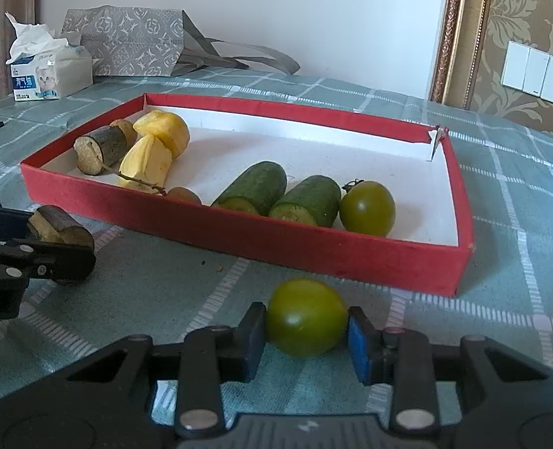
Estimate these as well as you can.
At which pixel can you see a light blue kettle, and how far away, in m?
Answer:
I can't spot any light blue kettle.
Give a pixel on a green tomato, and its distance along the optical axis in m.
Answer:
(x=367, y=206), 0.21 metres
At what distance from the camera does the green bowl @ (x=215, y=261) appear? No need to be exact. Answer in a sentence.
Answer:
I can't tell, because I don't see any green bowl.
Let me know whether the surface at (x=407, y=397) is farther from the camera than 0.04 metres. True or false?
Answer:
True.
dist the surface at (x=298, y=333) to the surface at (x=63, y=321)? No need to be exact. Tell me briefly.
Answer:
~0.12 metres
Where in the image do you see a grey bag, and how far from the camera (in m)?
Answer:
(x=130, y=39), 0.55 metres
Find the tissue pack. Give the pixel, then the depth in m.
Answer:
(x=48, y=68), 0.47 metres
